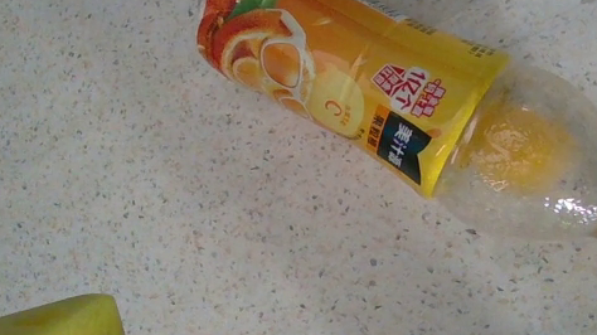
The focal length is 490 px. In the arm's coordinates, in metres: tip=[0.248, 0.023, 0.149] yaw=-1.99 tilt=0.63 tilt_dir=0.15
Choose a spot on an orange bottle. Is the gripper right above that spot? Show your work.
Orange bottle: pixel (430, 136)
Going straight down, the gripper lands at: (474, 228)
Gap right in the picture ≈ -0.005 m
Gap up in the picture ≈ 0.039 m
Picture right, in the arm's axes = (cos(yaw), sin(yaw)) = (cos(-1.99), sin(-1.99)) = (-0.407, -0.913)
Picture up, in the arm's axes = (-sin(yaw), cos(yaw)) = (0.913, -0.407)
Move = gap right × picture right + gap up × picture up = -0.005 × (-0.407, -0.913) + 0.039 × (0.913, -0.407) = (0.038, -0.011) m
Target = tip + move = (0.248, 0.023) + (0.038, -0.011) = (0.286, 0.012) m
Length of the move = √(0.038² + (-0.011)²) = 0.040 m
Lined up (within 0.02 m)? 0.040 ≥ 0.02, so no
